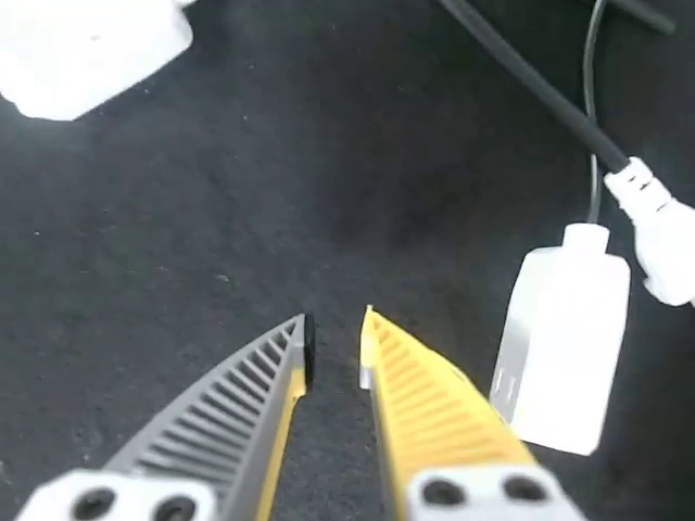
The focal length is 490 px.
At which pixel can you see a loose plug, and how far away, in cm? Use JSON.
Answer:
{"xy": [656, 232], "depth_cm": 12.9}

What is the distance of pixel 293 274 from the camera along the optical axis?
15.2 cm

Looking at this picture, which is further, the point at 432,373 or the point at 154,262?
the point at 154,262

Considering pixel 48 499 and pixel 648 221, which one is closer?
pixel 48 499

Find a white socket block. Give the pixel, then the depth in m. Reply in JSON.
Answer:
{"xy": [559, 346], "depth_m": 0.119}

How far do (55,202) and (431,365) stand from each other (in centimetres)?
12.6

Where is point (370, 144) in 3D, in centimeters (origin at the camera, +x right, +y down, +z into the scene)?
(1.0, -3.2, 14.1)

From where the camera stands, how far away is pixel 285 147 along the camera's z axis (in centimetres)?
14.4

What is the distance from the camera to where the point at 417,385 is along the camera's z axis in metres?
0.098

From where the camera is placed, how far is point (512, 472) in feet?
0.239

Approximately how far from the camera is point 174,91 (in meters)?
0.144

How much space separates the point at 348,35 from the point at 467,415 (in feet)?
0.337

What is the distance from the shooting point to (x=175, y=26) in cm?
12.7

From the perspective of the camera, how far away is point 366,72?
0.137 m

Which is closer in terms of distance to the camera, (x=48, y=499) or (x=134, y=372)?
(x=48, y=499)

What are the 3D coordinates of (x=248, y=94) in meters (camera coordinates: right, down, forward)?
(-0.025, -0.046, 0.142)

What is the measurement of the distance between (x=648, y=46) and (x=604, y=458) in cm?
12.1

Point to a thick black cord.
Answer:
(520, 75)

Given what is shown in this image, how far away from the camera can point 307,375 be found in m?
0.120

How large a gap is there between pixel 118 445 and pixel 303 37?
5.83 inches
